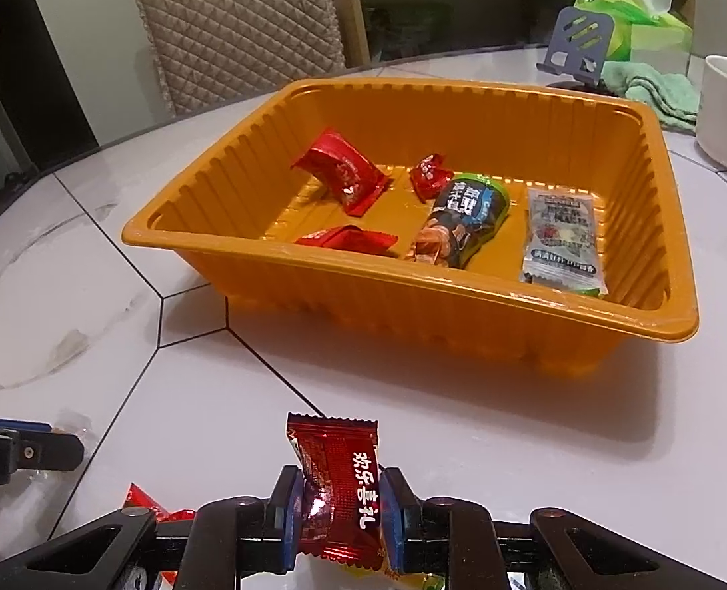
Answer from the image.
Looking at the point at <308, 213> and the point at <466, 477>, what sits nearer the lens is the point at <466, 477>.
In terms of distance to the camera, between the point at <434, 157> and the point at <290, 409> the larger belongs to the point at <434, 157>.
The depth of the point at <260, 337> is 27.1 cm.
Relative to the camera, the point at <262, 138> sits at a depth of 33.6 cm.
The estimated depth of the point at <140, 563> from the camera is 7.0 cm.
